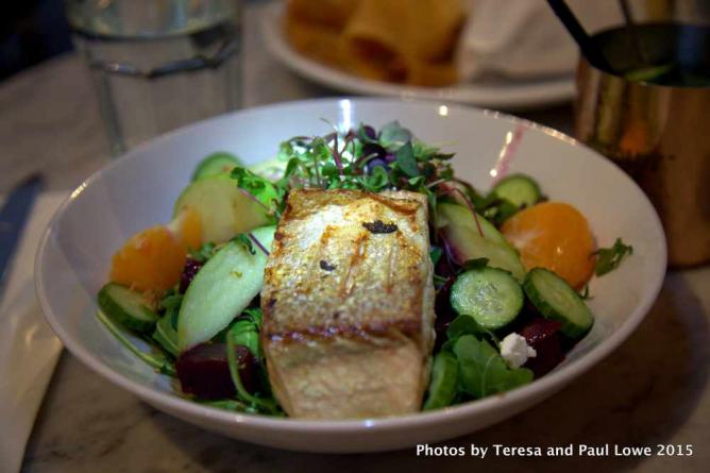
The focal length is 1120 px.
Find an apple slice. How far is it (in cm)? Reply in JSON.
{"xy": [220, 208], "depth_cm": 47.3}
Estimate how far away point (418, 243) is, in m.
0.405
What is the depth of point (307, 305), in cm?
38.2
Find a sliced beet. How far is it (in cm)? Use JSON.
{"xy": [213, 371], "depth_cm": 39.6}
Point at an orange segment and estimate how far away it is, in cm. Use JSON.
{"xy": [554, 240], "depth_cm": 46.0}
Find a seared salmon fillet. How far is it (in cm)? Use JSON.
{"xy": [349, 304], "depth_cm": 38.0}
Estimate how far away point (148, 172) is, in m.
0.503
